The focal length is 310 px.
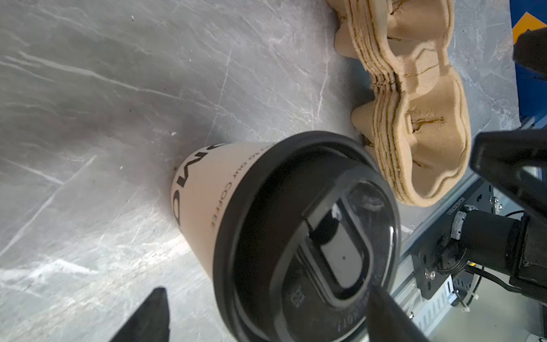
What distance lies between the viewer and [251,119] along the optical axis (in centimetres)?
23.1

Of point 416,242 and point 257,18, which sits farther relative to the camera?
point 416,242

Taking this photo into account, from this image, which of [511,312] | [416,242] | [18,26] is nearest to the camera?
[18,26]

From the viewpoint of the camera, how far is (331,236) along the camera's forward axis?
0.378ft

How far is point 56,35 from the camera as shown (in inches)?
6.16

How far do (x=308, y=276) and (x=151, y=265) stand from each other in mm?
131

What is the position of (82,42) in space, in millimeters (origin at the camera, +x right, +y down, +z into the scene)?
(-106, -67, 163)

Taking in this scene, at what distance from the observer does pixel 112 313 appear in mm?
197

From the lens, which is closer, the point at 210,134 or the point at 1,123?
the point at 1,123

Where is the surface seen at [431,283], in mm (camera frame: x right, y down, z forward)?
(193, 126, 399)

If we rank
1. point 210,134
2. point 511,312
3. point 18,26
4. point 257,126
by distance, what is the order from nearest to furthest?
point 18,26 → point 210,134 → point 257,126 → point 511,312

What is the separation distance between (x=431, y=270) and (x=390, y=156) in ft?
0.712

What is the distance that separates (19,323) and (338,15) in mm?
293

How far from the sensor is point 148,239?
7.95 inches

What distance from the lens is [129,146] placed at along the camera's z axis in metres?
0.186

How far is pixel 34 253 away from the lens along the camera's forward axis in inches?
6.64

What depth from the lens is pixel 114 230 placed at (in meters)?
0.189

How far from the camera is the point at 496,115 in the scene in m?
0.477

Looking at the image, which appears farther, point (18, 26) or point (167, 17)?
point (167, 17)

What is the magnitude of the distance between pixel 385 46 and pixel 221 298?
18.5cm

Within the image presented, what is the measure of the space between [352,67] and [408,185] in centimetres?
11.3

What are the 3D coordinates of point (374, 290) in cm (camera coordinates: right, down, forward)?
(3.1, 3.3, 10.0)
